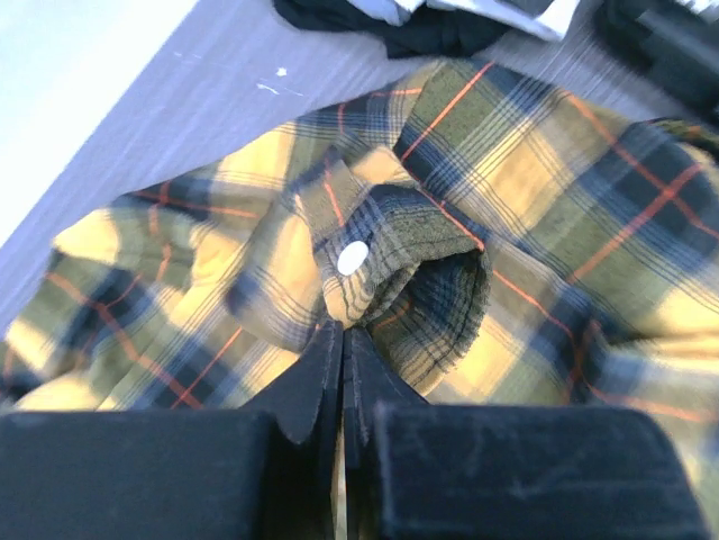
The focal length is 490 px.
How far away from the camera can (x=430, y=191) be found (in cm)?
32.1

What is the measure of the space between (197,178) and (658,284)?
313 mm

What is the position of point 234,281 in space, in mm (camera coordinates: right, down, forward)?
(-89, 8, 344)

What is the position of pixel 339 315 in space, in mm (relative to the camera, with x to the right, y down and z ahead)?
(-6, 14, 147)

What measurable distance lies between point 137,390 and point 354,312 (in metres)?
0.28

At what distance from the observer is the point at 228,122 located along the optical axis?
38.5 centimetres

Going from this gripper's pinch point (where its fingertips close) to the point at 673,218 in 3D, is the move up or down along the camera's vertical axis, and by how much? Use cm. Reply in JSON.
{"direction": "up", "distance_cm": 4.4}

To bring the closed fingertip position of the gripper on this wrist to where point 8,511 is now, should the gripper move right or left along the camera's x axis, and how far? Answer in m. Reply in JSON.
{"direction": "left", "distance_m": 0.016}

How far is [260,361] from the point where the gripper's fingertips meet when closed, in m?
0.22

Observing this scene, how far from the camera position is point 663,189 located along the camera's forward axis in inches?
9.35

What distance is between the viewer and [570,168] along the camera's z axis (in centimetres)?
26.3

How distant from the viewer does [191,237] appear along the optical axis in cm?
34.7

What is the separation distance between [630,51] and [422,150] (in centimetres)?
13.9

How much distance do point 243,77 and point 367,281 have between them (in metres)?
0.30

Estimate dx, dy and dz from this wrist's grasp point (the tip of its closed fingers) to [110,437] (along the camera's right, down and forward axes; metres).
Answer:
(-0.011, -0.007, -0.117)

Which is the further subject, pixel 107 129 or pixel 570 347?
pixel 107 129

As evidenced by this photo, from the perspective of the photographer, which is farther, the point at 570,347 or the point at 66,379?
the point at 66,379

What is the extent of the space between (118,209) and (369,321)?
0.30 metres

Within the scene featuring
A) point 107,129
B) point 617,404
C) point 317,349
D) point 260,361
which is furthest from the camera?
point 107,129

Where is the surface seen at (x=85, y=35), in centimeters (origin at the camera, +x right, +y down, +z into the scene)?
(-22.7, -19.4, 39.4)

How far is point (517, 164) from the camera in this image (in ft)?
0.95

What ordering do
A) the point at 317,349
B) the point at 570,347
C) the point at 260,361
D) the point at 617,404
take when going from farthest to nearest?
the point at 260,361 > the point at 570,347 > the point at 617,404 > the point at 317,349

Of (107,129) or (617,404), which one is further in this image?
(107,129)

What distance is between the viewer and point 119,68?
42.2 cm

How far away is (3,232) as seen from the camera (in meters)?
0.44

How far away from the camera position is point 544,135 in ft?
0.91
